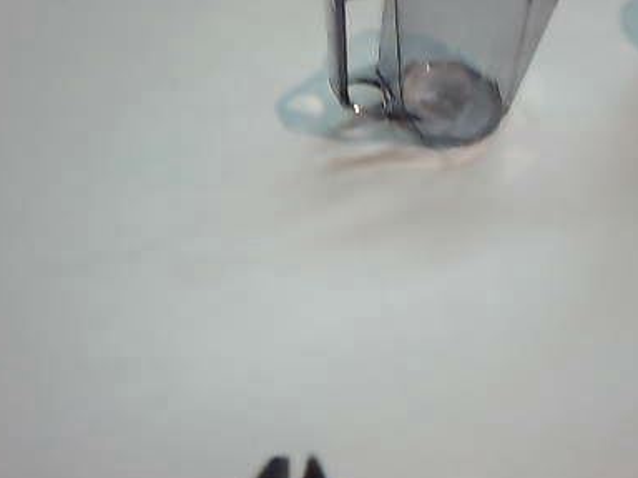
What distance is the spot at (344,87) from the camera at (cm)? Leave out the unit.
34.4
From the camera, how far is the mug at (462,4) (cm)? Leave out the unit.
29.5
